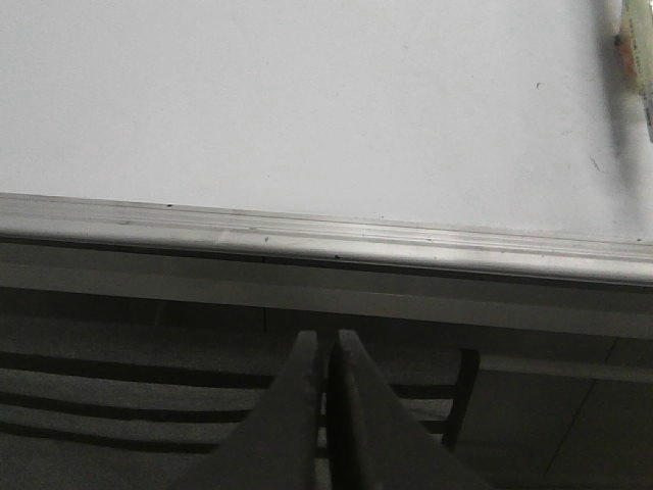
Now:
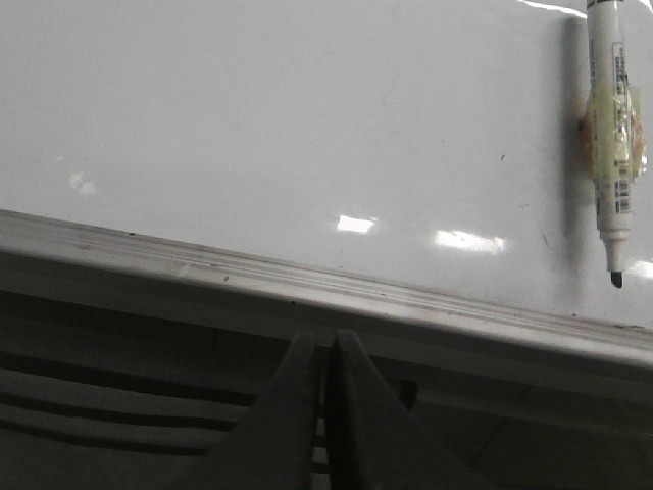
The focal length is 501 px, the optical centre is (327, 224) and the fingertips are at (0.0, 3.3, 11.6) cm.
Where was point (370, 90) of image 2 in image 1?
[391, 34]
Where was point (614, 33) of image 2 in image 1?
out of view
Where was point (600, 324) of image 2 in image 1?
out of view
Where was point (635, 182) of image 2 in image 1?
out of view
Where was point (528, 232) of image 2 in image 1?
[575, 158]
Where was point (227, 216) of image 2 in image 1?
[261, 178]
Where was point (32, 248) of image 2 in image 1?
[75, 229]
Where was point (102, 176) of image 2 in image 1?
[135, 153]
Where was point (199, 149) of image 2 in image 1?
[226, 115]
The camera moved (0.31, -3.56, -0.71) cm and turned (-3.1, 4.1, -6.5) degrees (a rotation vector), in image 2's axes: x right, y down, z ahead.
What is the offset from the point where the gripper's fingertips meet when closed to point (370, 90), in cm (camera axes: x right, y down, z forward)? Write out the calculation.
In image 1: (391, 34)
Lens distortion: small
Without the rotation = (391, 34) rotated by (3.1, -4.1, 6.5) degrees = (379, 11)
Shift in y = 11 - 90 = -79 px
Pixels from centre = 11 - 224 = -213 px
Depth = (focal length * move down - pixels from centre * move ahead) / shift = (501 * (-3.56) - (-213) * (-0.71)) / (-79) = (-1783.56 - 151.23) / (-79) = -1934.79 / (-79) = 24.5 cm
Right of the camera = (x - centre x) * depth / focal length = (370 - 327) * 24.5 / 501 = 2.1 cm
Down from the camera = (y - centre y) * depth / focal length = (90 - 224) * 24.5 / 501 = -6.6 cm
From the fingertips = (right, down, depth) - fingertips = (2.1, -6.6, 24.5) - (0.0, 3.3, 11.6) = (2.1, -9.9, 12.9) cm
Between the fingers? no
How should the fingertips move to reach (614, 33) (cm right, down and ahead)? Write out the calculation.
In image 1: out of view, so can't triangulate
Estimated depth ≈ 23.2 cm
Right of the camera ≈ 13.1 cm
Down from the camera ≈ -8.7 cm
From the fingertips = (right, down, depth) - fingertips = (13.1, -8.7, 23.2) - (0.0, 3.3, 11.6) = (13.1, -12.0, 11.6) cm
Between the fingers? no
